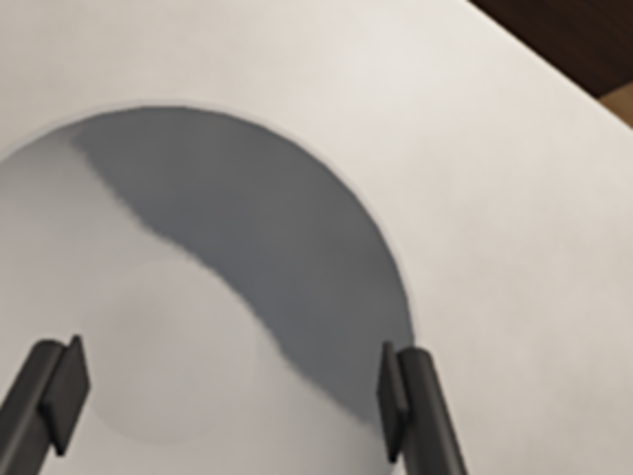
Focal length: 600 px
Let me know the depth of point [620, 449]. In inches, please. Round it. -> 14 in.
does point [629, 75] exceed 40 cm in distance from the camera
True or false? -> True.
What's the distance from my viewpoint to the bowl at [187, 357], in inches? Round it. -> 10 in.
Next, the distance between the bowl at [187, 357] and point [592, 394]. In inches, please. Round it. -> 9 in.
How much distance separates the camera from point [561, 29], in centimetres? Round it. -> 65 cm.
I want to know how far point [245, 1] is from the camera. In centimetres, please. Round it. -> 32 cm.
